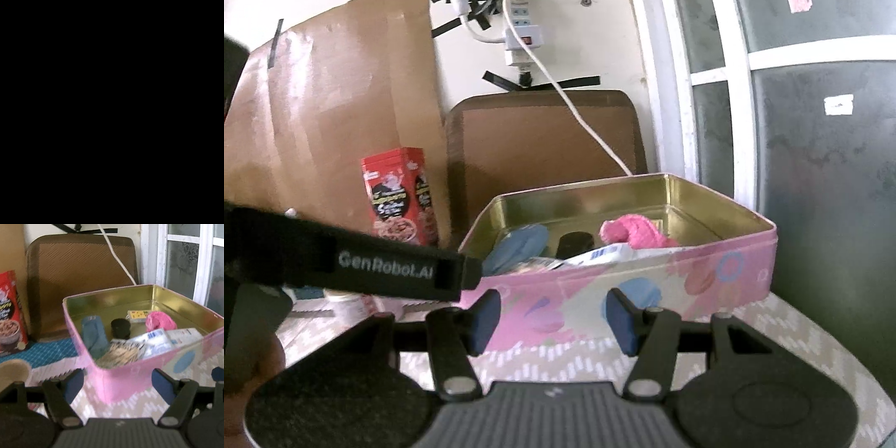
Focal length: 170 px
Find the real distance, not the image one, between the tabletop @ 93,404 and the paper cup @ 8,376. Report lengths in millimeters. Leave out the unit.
135
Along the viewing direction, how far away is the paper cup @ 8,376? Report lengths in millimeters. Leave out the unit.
209
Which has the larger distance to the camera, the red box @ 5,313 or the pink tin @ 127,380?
red box
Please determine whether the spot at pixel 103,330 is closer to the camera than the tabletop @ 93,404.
No.
